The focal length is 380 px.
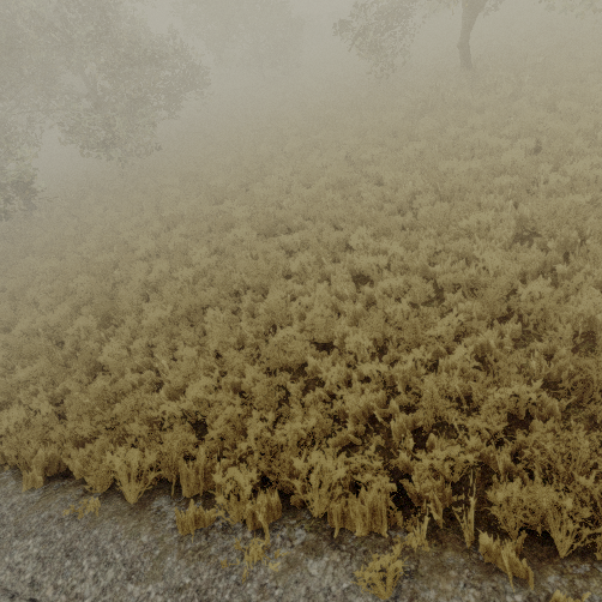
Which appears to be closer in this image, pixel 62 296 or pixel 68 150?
pixel 62 296

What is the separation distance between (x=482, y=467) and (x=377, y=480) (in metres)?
1.19

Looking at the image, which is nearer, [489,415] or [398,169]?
[489,415]

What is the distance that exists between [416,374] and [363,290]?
214 centimetres

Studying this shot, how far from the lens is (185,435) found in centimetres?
572

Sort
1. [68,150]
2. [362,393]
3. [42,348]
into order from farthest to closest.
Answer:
1. [68,150]
2. [42,348]
3. [362,393]

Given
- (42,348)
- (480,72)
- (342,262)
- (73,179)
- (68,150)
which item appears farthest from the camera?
(68,150)

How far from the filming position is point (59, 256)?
13938 millimetres

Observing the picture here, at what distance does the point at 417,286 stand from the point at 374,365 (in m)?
1.81

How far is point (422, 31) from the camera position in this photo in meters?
25.9

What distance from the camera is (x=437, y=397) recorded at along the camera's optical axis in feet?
14.9

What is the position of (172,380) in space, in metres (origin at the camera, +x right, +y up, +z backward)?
(-2.09, -1.31, -6.44)

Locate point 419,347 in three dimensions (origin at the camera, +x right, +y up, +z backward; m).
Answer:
(1.77, -0.69, -5.62)

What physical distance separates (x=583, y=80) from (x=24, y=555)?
16.6 meters

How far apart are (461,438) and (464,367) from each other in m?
0.96

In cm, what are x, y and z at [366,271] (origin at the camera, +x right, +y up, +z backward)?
(131, 58, -749)

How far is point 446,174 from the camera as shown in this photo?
30.1ft

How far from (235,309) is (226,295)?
0.45 m

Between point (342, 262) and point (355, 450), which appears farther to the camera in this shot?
point (342, 262)

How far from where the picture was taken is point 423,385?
14.8 ft

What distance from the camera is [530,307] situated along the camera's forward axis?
4985 millimetres

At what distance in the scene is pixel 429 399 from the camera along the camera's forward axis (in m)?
4.66

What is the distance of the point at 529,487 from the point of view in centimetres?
326
